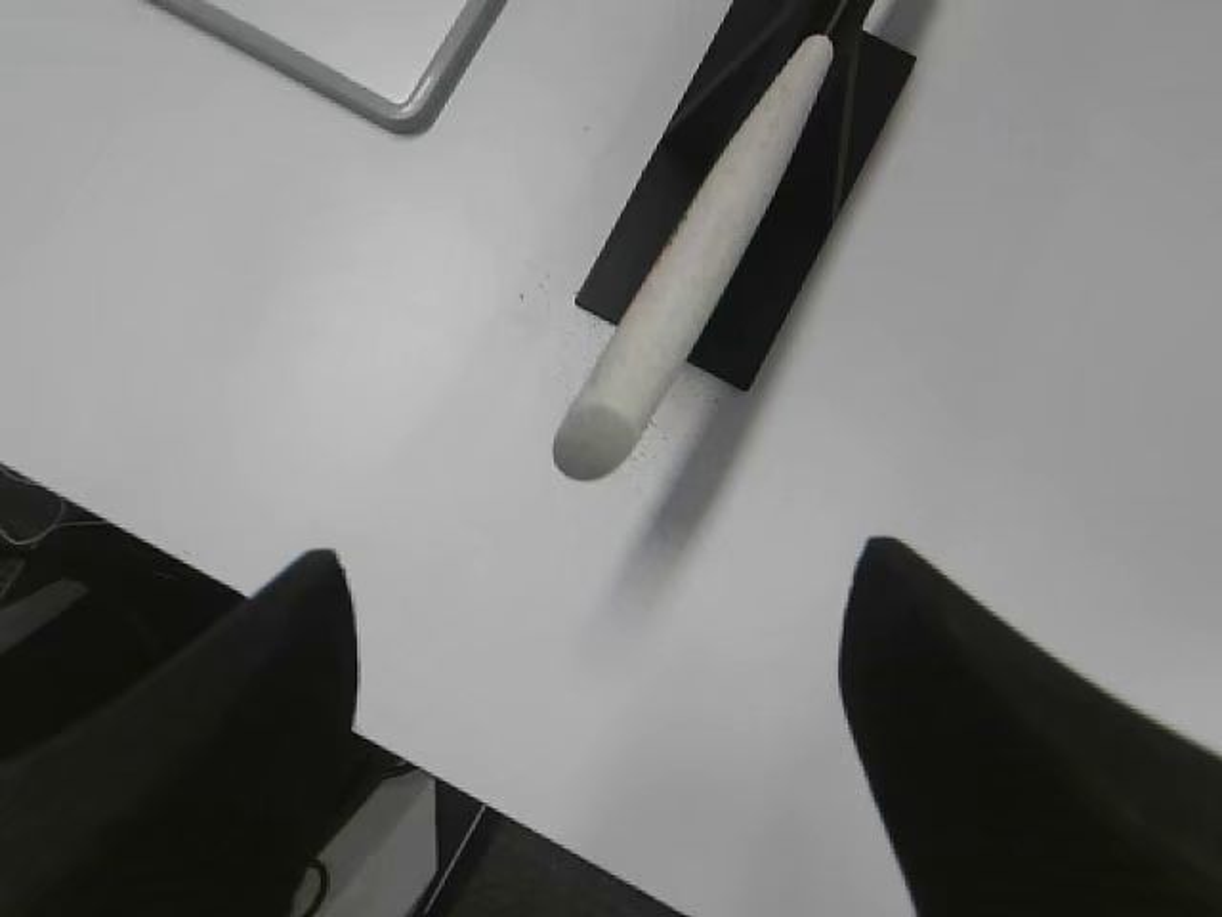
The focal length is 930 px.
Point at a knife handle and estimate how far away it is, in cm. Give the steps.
Location: (699, 266)
Opposite edges: (574, 478), (827, 35)
Size in pixels = √((827 - 574)² + (478 - 35)²) = 510 px
Actual size ≈ 13.5 cm
Depth = focal length · actual size / size in pixels = 930 · 13.5 / 510 = 24.6 cm
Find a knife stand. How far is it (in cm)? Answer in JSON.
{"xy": [802, 213], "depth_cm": 37.8}
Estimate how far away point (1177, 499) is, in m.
0.375
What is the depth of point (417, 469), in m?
0.369
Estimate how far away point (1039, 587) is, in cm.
37.1
